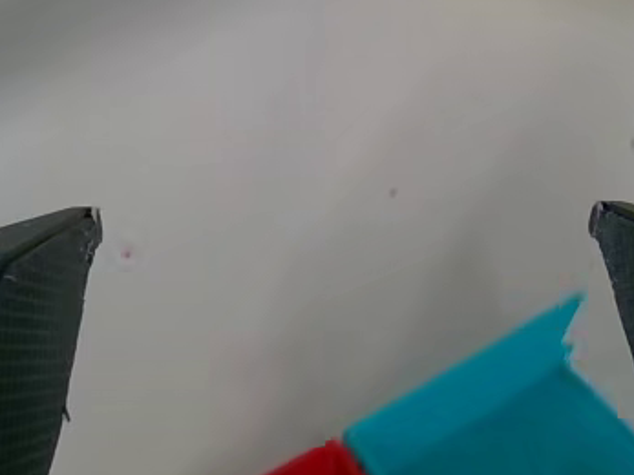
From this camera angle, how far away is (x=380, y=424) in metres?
0.159

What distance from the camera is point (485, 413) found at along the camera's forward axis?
0.187 m

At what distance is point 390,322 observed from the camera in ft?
0.695

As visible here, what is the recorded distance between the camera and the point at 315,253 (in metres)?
0.231

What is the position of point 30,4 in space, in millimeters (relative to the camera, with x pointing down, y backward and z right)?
(-113, -340, -139)

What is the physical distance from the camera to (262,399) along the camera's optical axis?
19.6 centimetres

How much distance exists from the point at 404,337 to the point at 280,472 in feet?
0.231

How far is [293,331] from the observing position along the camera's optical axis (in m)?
0.211

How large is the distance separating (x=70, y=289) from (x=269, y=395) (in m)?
0.112

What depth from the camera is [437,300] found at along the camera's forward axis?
0.216 m

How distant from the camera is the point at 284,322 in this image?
0.213 meters

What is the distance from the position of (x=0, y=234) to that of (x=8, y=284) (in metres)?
0.014

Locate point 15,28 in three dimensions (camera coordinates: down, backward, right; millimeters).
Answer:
(-97, -326, -140)

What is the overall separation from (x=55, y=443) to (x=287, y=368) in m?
0.119

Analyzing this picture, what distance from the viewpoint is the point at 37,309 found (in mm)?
81

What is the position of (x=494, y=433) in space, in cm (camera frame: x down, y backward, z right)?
(4.9, -18.4, 4.5)
